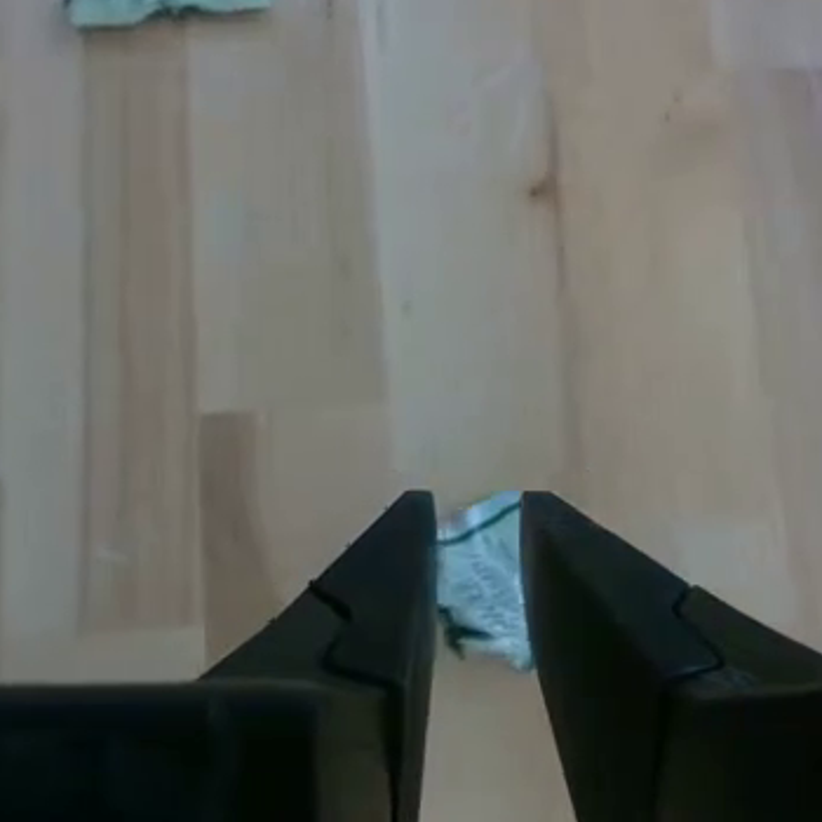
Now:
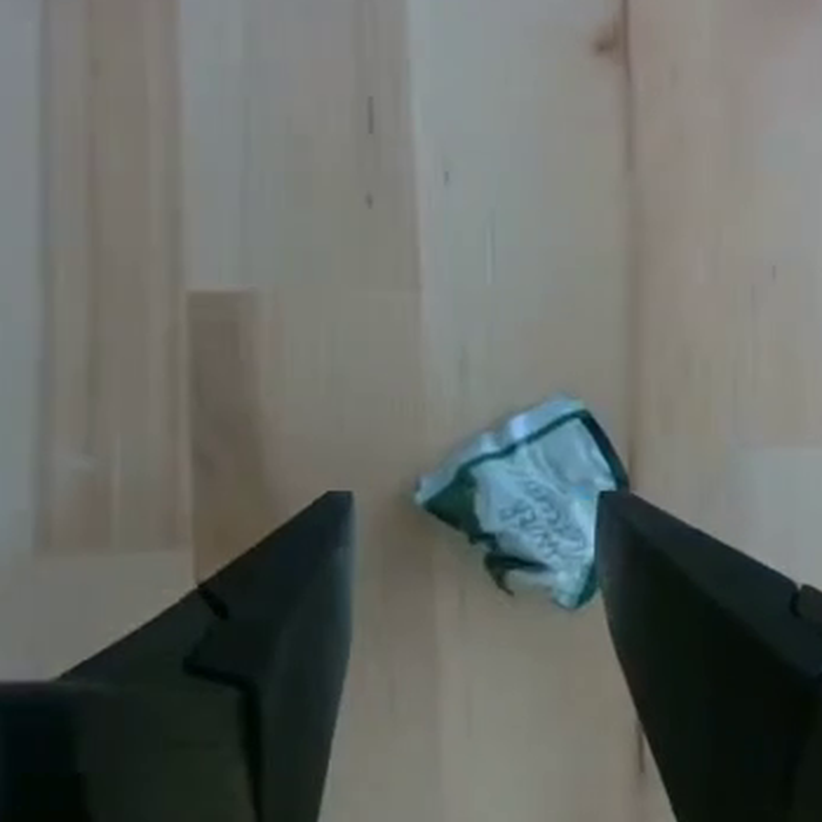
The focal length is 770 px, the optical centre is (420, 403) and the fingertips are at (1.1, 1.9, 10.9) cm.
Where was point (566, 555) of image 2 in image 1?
[508, 624]
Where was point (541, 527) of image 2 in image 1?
[487, 601]
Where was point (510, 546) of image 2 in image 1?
[459, 617]
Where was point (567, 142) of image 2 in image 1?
[507, 272]
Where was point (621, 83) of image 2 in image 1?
[552, 221]
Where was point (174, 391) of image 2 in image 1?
[188, 496]
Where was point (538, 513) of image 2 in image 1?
[485, 589]
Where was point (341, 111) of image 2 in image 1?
[320, 258]
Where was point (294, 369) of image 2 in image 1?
[285, 475]
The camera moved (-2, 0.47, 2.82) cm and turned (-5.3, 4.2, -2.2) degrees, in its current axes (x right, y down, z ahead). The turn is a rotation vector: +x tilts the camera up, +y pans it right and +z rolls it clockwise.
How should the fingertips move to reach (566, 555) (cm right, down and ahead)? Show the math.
Same point in image 1: (508, 624)
Lens distortion: small
With the camera's turn undone = (508, 624) rotated by (5.3, -4.2, 2.2) degrees = (443, 550)
Parallax in x = 443 - 566 = -123 px
Pixels from centre = 443 - 420 = 23 px
Depth = (focal length * move right - pixels from centre * move ahead) / parallax = (770 * (-2) - 23 * 2.82) / (-123) = (-1540 - 64.86) / (-123) = -1604.86 / (-123) = 13.0 cm
Right of the camera = (x - centre x) * depth / focal length = (566 - 420) * 13.0 / 770 = 2.5 cm
Down from the camera = (y - centre y) * depth / focal length = (555 - 403) * 13.0 / 770 = 2.6 cm
Offset = (right, down, depth) - fingertips = (2.5, 2.6, 13.0) - (1.1, 1.9, 10.9) = (1.4, 0.7, 2.1) cm
Between the fingers? no
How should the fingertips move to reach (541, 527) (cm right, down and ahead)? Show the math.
Same point in image 1: (487, 601)
Lens distortion: small
With the camera's turn undone = (487, 601) rotated by (5.3, -4.2, 2.2) degrees = (424, 527)
Parallax in x = 424 - 541 = -117 px
Pixels from centre = 424 - 420 = 4 px
Depth = (focal length * move right - pixels from centre * move ahead) / parallax = (770 * (-2) - 4 * 2.82) / (-117) = (-1540 - 11.28) / (-117) = -1551.28 / (-117) = 13.3 cm
Right of the camera = (x - centre x) * depth / focal length = (541 - 420) * 13.3 / 770 = 2.1 cm
Down from the camera = (y - centre y) * depth / focal length = (527 - 403) * 13.3 / 770 = 2.1 cm
Offset = (right, down, depth) - fingertips = (2.1, 2.1, 13.3) - (1.1, 1.9, 10.9) = (1.0, 0.2, 2.4) cm
Between the fingers? no
